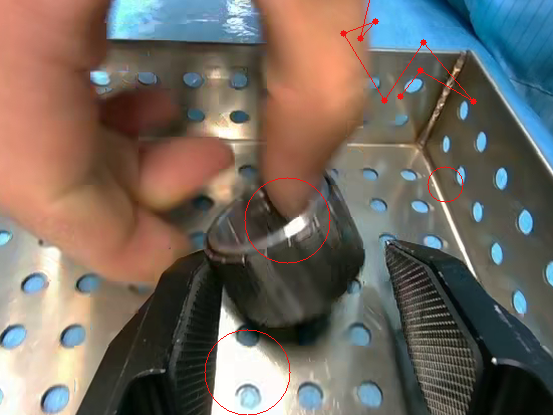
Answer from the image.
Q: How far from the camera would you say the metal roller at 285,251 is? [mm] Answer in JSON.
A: {"answer_mm": 88}
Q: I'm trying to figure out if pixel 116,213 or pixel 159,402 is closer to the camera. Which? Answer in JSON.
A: {"answer": "pixel 159,402"}
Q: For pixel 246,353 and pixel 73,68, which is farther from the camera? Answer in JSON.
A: {"answer": "pixel 246,353"}
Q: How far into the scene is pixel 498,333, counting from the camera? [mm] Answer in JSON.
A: {"answer_mm": 65}
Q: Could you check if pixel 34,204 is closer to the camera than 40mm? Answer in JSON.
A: {"answer": false}
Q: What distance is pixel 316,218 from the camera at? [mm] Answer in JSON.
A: {"answer_mm": 90}
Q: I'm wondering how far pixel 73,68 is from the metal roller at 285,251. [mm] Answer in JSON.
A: {"answer_mm": 56}
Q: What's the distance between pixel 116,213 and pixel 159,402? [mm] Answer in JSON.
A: {"answer_mm": 43}
